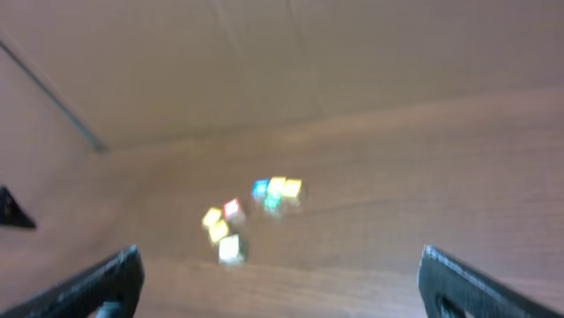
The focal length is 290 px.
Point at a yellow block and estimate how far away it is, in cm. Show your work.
Position in the image: (212, 216)
Opposite edges: (203, 225), (219, 209)
Size in the image = sqrt((219 - 203)^2 + (225 - 209)^2) = 23 px
Actual size ≈ 3.9 cm
Distance from the camera = focal length * actual size / size in the image = 290 * 3.9 / 23 = 49.2 cm
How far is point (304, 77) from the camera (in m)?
0.609
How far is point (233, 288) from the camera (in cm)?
42.4
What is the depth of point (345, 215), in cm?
45.0
